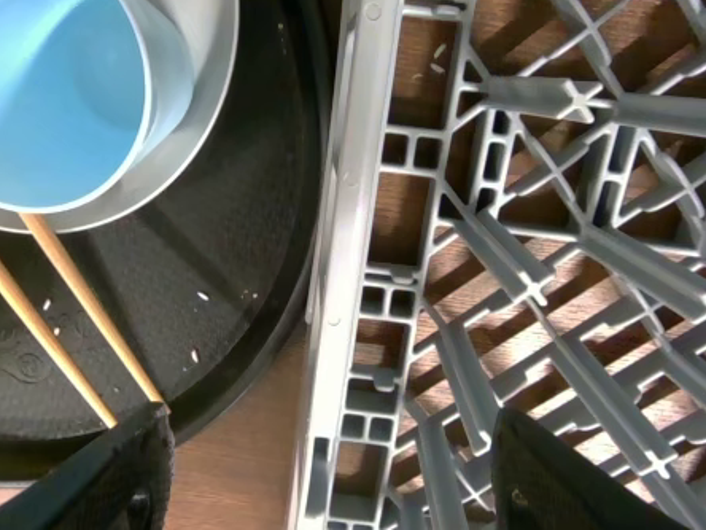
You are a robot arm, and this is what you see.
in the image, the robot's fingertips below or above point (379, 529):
Above
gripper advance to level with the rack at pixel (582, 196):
135 mm
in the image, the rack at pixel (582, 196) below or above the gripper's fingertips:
Above
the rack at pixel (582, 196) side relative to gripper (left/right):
Right
